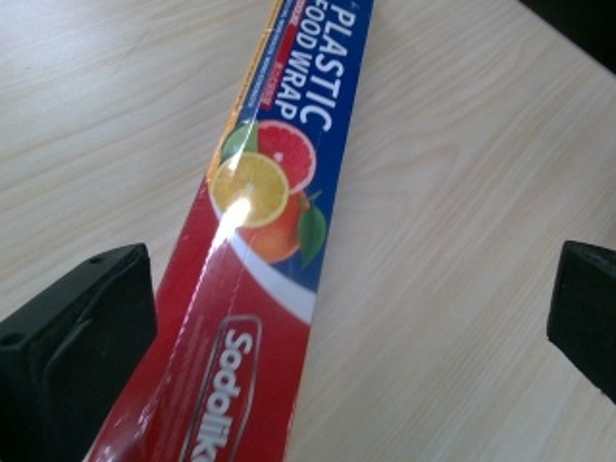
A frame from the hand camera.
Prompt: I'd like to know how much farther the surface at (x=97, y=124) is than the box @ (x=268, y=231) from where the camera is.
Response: 6.4 cm

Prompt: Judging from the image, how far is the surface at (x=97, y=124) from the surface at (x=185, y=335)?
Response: 14.3 cm

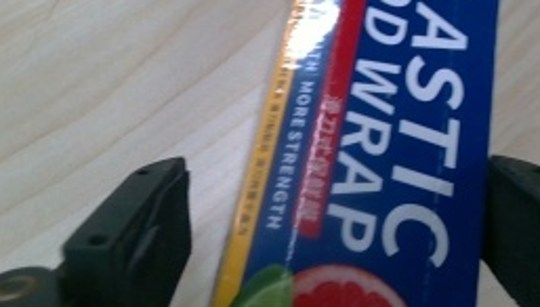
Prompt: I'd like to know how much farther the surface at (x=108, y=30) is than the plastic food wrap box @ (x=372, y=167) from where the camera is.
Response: 6.1 cm

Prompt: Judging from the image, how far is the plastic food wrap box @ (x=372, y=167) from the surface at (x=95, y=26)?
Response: 10.8 cm

